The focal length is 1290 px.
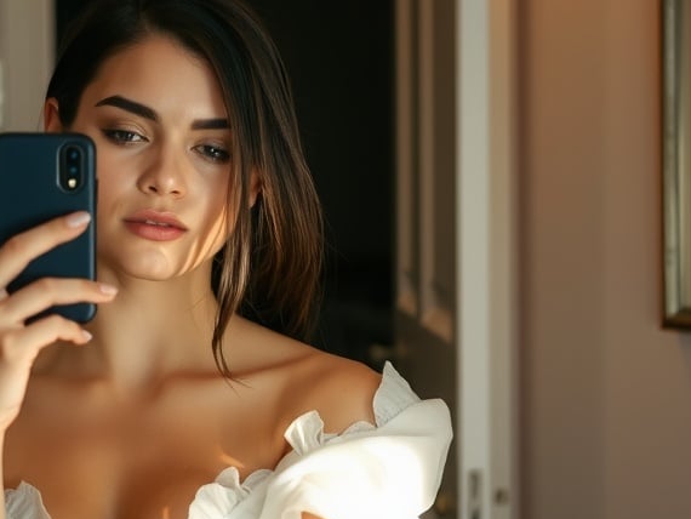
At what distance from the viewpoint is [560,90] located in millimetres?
2245

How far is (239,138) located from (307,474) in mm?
325

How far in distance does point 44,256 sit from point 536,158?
4.79 ft

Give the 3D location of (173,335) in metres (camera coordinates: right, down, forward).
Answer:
(-0.18, 0.08, 1.38)

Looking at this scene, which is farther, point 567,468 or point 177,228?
point 567,468

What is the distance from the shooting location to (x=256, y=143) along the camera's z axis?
49.2 inches

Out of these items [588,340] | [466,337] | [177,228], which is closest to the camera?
[177,228]

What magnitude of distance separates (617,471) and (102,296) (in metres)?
1.40

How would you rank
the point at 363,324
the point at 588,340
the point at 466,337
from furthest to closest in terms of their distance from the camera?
the point at 363,324 → the point at 588,340 → the point at 466,337

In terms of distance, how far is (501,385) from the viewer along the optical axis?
234 cm

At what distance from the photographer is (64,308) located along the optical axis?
3.12ft

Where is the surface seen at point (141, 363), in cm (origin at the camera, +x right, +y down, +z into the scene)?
(-22, 11, 137)

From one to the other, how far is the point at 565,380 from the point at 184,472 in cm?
112

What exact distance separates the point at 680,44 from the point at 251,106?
0.97 m

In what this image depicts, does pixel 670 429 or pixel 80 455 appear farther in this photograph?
pixel 670 429

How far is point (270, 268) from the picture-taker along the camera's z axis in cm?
140

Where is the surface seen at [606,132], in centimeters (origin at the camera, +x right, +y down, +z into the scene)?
(44, -21, 214)

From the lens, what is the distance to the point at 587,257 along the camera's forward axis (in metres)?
2.19

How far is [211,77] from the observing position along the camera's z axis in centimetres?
125

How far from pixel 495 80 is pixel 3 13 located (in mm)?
864

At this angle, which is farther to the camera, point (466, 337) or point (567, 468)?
point (567, 468)

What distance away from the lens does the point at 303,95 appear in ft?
16.2

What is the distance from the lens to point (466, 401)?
182cm
